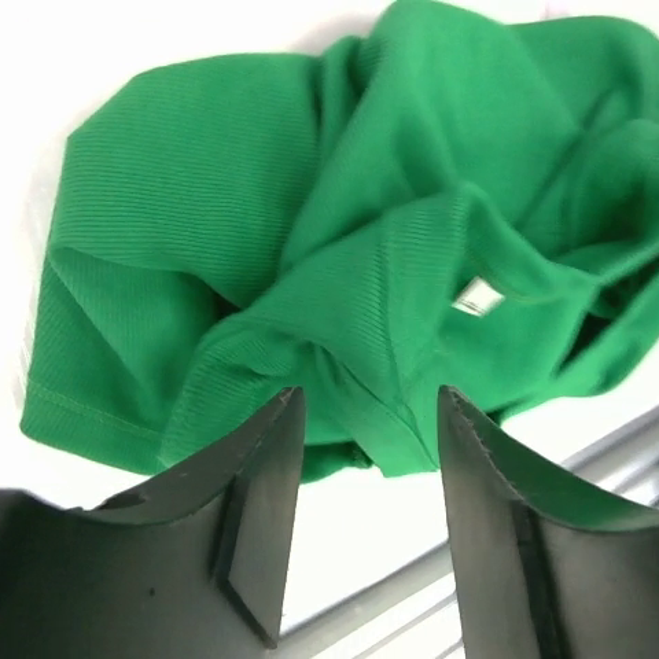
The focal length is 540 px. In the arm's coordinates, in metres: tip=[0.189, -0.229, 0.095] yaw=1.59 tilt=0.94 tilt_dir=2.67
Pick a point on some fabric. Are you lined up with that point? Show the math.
Fabric: at (278, 220)
Where the gripper would land, going straight down: (346, 392)
Offset right in the image ≈ -0.007 m
Offset up in the image ≈ 0.053 m
Image right, in the arm's axes = (cos(yaw), sin(yaw)) = (cos(1.59), sin(1.59)) = (-0.019, 1.000)
Image up, in the arm's axes = (-sin(yaw), cos(yaw)) = (-1.000, -0.019)
Move = offset right * image right + offset up * image up = -0.007 * (-0.019, 1.000) + 0.053 * (-1.000, -0.019) = (-0.053, -0.008) m
Target = tip + move = (0.189, -0.229) + (-0.053, -0.008) = (0.136, -0.237) m
Distance to move = sqrt((-0.053)^2 + (-0.008)^2) = 0.054 m
Lined up (within 0.02 m)? 0.054 >= 0.02, so no
